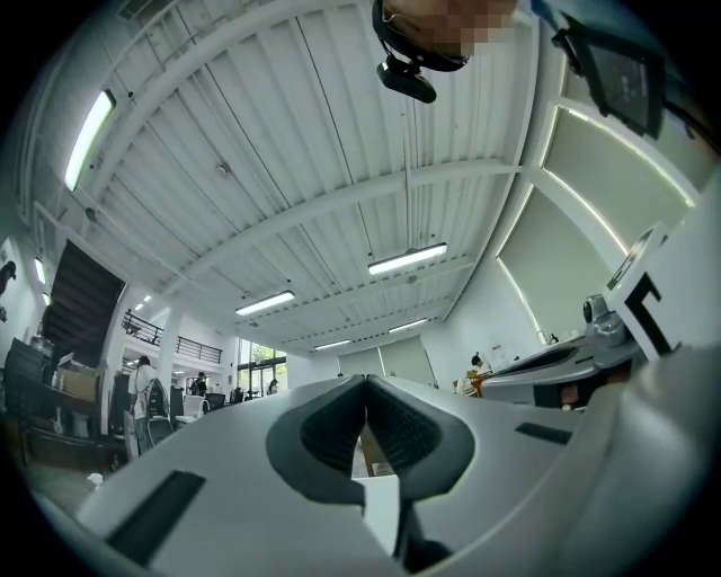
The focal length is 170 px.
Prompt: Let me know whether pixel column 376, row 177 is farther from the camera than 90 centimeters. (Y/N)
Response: Y

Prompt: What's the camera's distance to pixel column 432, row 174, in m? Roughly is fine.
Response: 1.46 meters

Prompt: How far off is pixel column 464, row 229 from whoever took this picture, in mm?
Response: 2474 millimeters

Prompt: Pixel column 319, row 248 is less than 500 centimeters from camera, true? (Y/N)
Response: Y

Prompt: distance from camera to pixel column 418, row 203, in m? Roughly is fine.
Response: 1.96 meters

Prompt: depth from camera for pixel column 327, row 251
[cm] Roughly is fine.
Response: 237 centimeters

